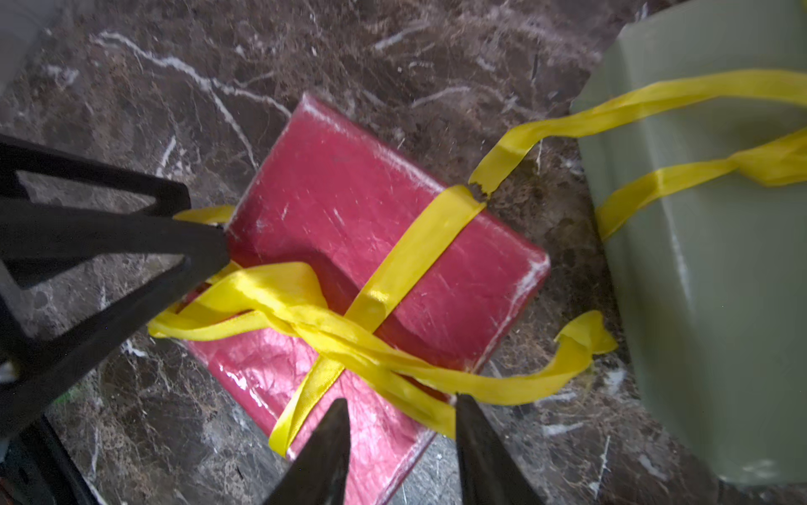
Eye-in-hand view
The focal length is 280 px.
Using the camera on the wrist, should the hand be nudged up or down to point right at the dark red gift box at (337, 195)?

up

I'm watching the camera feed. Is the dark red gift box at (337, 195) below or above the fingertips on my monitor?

above

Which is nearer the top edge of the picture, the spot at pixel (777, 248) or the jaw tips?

the spot at pixel (777, 248)

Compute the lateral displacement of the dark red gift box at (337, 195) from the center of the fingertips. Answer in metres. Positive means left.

0.029

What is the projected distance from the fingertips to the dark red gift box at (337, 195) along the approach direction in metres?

0.059

